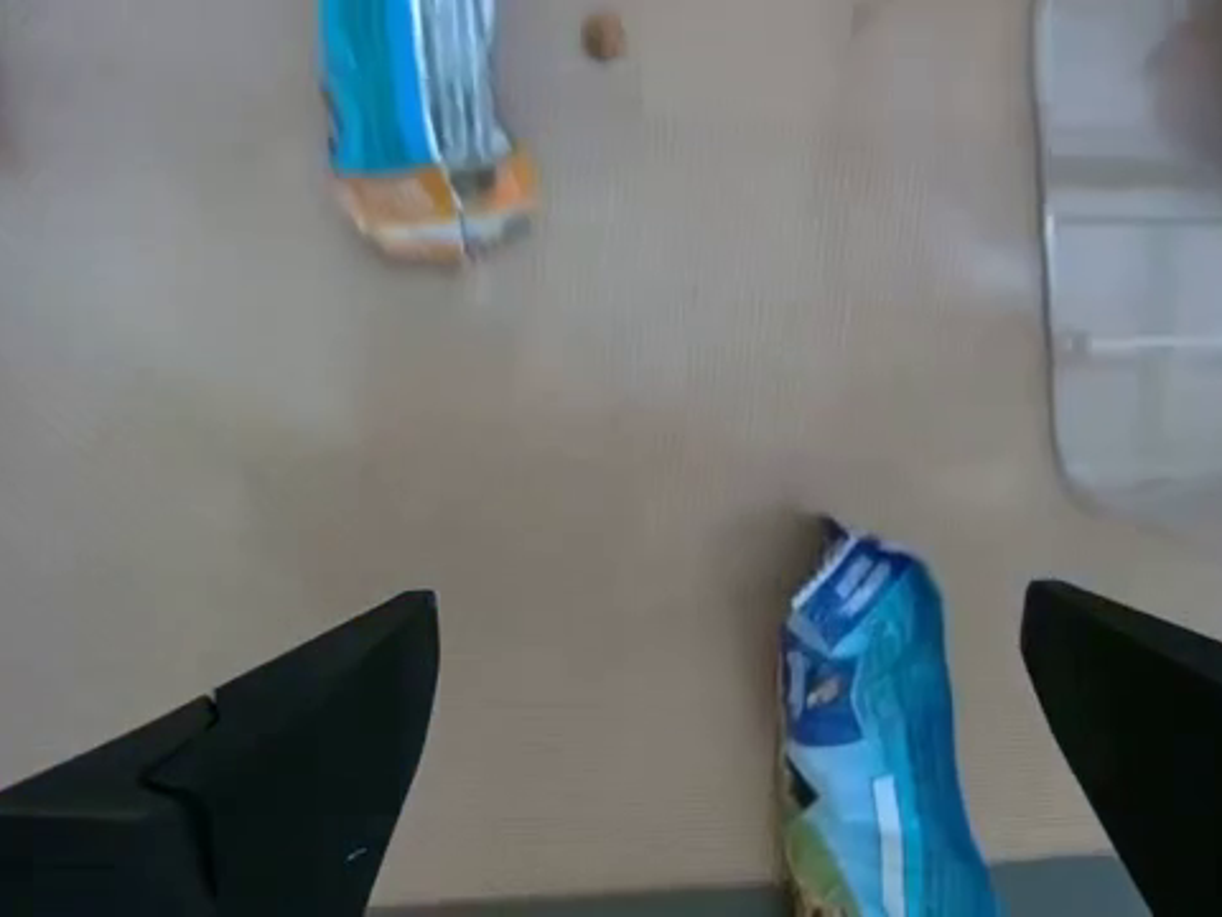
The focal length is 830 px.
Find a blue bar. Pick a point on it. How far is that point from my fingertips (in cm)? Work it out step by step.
Where the fingertips would meet: at (727, 611), depth ≈ 11.0 cm
Blue bar: at (874, 739), depth ≈ 17.5 cm
Ahead = object depth − fingertip depth = 17.5 − 11.0 = 6.5 cm
Right of the fingertips ≈ 3.7 cm
Down from the fingertips ≈ 3.9 cm
Straight-line distance = √(ahead² + right² + down²) = √(6.5² + 3.7² + 3.9²) = 8.4 cm
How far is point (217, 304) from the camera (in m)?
0.154
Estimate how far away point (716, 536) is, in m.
0.186
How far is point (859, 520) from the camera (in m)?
0.194
